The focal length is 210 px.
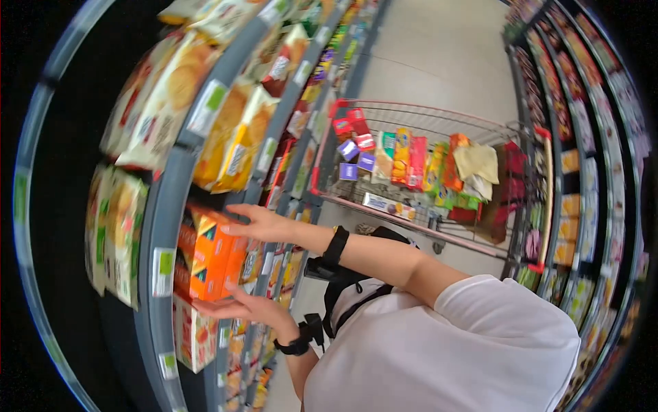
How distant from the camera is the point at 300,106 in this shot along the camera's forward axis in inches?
25.34

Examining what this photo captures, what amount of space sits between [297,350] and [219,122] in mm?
442

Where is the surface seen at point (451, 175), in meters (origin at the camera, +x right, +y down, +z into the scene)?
(0.395, -0.105, 0.642)

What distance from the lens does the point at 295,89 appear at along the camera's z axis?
0.490 m

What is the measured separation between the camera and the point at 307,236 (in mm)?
323

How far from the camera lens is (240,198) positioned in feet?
1.522

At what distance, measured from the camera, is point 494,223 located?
1.968ft

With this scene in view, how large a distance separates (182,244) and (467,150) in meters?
0.814

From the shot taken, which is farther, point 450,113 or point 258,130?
point 450,113

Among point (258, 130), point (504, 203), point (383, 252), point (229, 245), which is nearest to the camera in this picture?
point (383, 252)

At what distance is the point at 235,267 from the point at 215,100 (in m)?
0.332

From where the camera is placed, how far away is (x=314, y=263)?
0.342 meters

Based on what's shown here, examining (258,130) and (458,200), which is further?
(458,200)

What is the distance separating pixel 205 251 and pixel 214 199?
7.06 inches

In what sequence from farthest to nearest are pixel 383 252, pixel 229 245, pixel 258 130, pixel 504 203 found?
pixel 504 203, pixel 258 130, pixel 229 245, pixel 383 252

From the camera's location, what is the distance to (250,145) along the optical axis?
0.420 meters

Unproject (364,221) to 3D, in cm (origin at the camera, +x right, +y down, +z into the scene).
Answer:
(16.6, 9.1, 124.3)

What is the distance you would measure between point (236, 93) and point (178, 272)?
383 mm

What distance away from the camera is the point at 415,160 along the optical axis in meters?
0.751

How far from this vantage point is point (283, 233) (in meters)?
0.321

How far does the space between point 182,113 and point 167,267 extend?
0.719 feet

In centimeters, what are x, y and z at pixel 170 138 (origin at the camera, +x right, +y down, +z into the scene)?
(-21.8, -8.8, 20.3)

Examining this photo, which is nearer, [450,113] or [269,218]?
[269,218]
